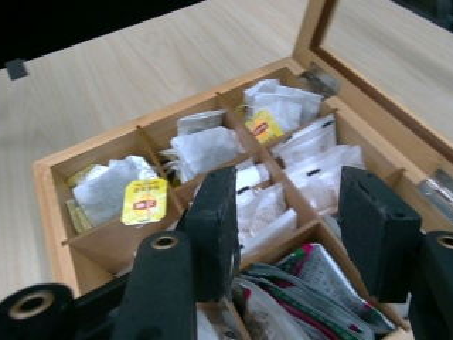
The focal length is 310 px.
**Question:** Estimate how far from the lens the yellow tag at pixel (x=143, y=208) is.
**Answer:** 19.5 cm

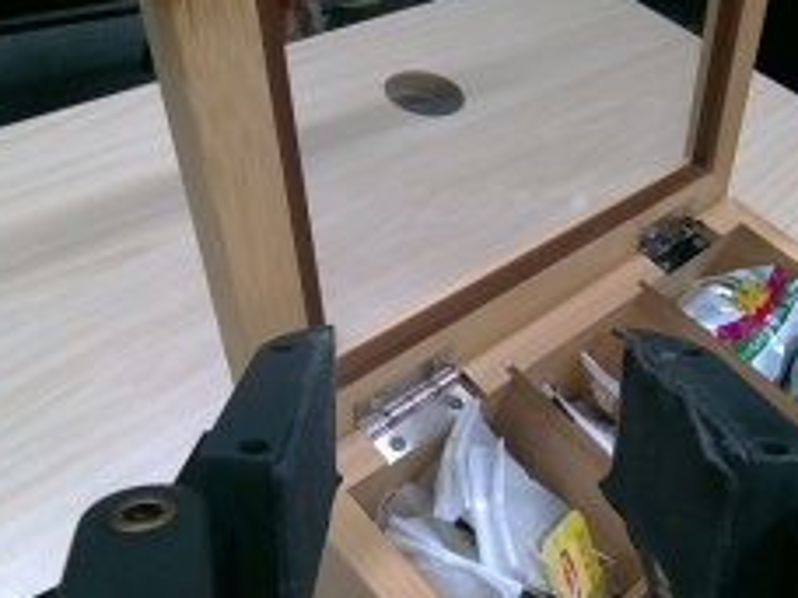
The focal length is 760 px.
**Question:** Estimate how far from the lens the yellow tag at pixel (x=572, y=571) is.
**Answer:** 21.1 cm

